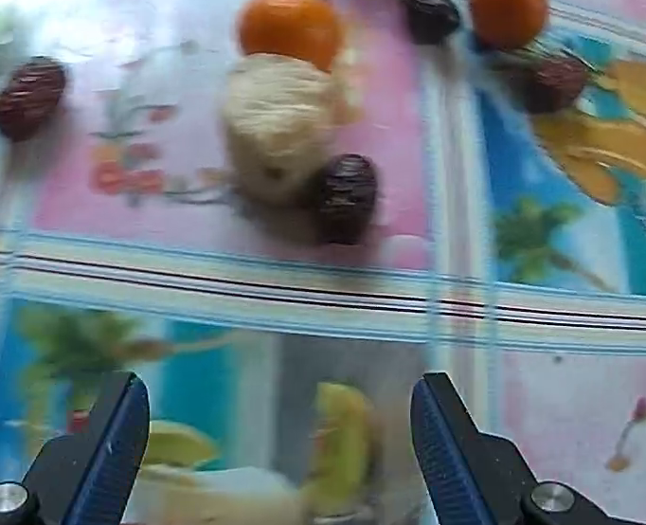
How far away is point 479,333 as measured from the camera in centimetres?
17.5

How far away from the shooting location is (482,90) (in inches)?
8.33

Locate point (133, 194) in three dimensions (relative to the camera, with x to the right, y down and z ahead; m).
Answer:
(-0.059, -0.021, 0.175)

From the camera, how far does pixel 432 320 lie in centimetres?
17.4

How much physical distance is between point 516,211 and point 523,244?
0.039 ft

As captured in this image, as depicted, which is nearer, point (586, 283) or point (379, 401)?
point (379, 401)

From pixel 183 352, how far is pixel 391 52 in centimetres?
13.4

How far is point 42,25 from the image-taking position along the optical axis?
0.196 metres

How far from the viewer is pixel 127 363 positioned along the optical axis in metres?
0.156

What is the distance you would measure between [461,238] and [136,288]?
0.336ft

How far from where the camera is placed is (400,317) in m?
0.173

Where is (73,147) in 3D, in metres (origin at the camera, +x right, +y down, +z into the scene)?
(-0.082, -0.038, 0.178)

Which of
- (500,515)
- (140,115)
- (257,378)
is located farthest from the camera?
(140,115)

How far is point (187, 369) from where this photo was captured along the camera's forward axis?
0.158 meters

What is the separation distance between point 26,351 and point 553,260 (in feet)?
0.557

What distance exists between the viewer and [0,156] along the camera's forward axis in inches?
6.82

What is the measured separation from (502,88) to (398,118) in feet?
0.162

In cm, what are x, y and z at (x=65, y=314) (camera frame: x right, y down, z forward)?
(-7.4, 1.6, 15.8)

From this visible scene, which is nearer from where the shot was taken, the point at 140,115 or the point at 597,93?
the point at 140,115

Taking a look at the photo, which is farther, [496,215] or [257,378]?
[496,215]

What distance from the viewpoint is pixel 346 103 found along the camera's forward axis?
0.199m

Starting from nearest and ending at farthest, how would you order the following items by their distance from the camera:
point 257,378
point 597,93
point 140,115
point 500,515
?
point 500,515, point 257,378, point 140,115, point 597,93

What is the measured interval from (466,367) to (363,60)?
0.116m
